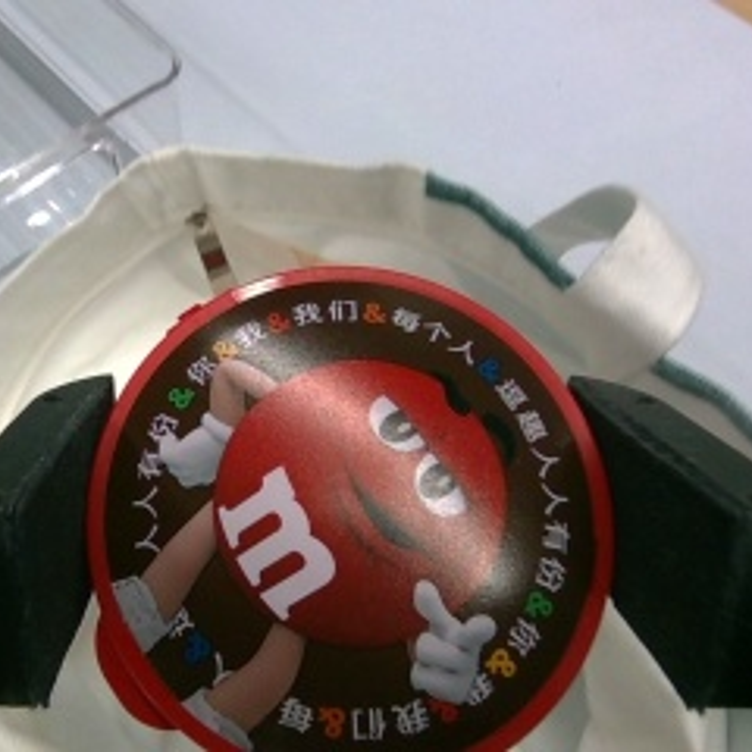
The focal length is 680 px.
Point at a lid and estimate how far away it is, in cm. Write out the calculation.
Pixel: (352, 546)
Edge pixels: (92, 507), (606, 507)
Apparent size = 606 - 92 = 514 px
Physical size: about 5.6 cm
Distance from the camera = focal length * physical size / apparent size = 680 * 5.6 / 514 = 7.4 cm
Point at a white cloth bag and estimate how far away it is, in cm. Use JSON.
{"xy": [73, 321], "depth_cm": 20.4}
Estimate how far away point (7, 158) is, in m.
0.305
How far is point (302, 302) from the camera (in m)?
0.078
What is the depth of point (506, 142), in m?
0.324
